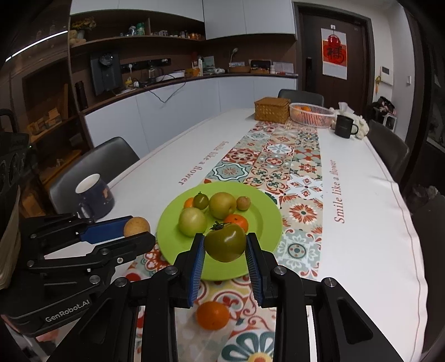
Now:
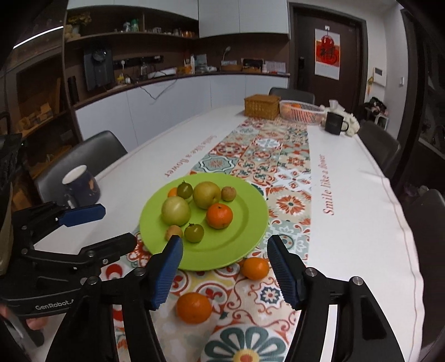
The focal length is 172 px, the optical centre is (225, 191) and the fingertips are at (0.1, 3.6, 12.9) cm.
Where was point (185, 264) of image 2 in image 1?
[204, 273]
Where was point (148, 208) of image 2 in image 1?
[165, 218]
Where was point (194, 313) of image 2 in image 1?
[212, 320]
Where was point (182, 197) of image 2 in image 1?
[198, 208]
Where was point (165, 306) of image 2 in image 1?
[185, 313]
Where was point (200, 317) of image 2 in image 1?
[218, 323]
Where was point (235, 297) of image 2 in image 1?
[250, 305]
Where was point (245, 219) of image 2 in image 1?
[260, 229]
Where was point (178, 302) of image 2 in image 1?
[197, 310]
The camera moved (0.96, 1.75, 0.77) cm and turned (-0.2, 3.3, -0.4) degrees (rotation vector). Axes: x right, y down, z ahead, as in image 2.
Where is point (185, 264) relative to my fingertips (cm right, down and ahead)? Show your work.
Same point in image 1: (204, 273)
Lens distortion: too large to triangulate
Depth ~ 20.8 cm
Right of the camera ~ -5.2 cm
Down from the camera ~ 9.5 cm
Offset = (right, down, depth) - fingertips = (-5.2, 9.5, 20.8) - (0.1, 3.6, 12.9) = (-5.3, 5.9, 7.9) cm
Between the fingers? no
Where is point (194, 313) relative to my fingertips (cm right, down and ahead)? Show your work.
Same point in image 1: (212, 320)
Lens distortion: too large to triangulate
Depth ~ 14.6 cm
Right of the camera ~ -3.2 cm
Down from the camera ~ 12.8 cm
Offset = (right, down, depth) - fingertips = (-3.2, 12.8, 14.6) - (0.1, 3.6, 12.9) = (-3.3, 9.2, 1.7) cm
Between the fingers? no
